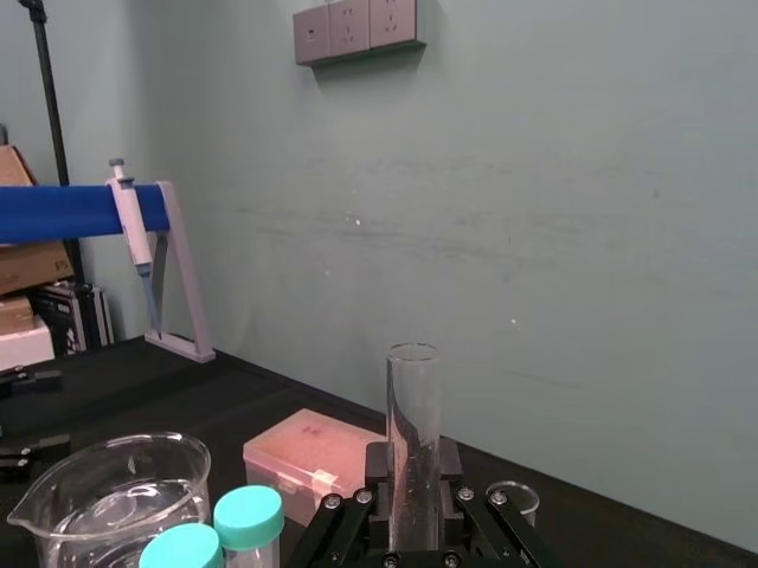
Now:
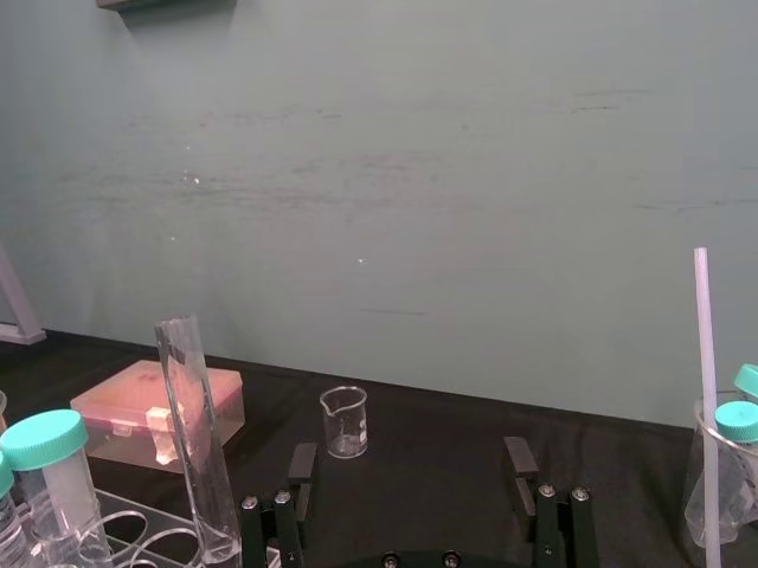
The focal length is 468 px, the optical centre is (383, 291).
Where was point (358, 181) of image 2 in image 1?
[523, 240]
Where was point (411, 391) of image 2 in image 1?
[578, 492]
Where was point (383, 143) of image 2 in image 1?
[556, 204]
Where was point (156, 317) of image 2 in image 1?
[301, 344]
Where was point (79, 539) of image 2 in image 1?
out of view
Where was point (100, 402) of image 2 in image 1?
[268, 452]
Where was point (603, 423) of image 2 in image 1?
out of view
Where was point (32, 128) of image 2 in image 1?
[224, 164]
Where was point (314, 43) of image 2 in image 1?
[495, 99]
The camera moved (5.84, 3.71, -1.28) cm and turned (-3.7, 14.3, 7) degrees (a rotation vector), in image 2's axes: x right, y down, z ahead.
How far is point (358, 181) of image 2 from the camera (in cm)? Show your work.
Same point in image 1: (523, 240)
Lens distortion: small
With the camera's turn undone = (523, 240) rotated by (3.7, -14.3, -7) degrees = (394, 202)
Disparity in x = 394 − 358 = 36 px
Pixels from centre = 394 − 383 = 11 px
Depth = (focal length × move right − pixels from centre × move ahead) / disparity = (468 × 5.84 − 11 × (-1.28)) / 36 = (2733.12 − (-14.08)) / 36 = 2747.2 / 36 = 76.3 cm
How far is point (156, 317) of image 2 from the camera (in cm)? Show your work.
Same point in image 1: (301, 344)
Lens distortion: small
With the camera's turn undone = (301, 344) rotated by (3.7, -14.3, -7) degrees = (180, 334)
Disparity in x = 180 − 156 = 24 px
Pixels from centre = 180 − 383 = -203 px
Depth = (focal length × move right − pixels from centre × move ahead) / disparity = (468 × 5.84 − (-203) × (-1.28)) / 24 = (2733.12 − 259.84) / 24 = 2473.28 / 24 = 103.1 cm
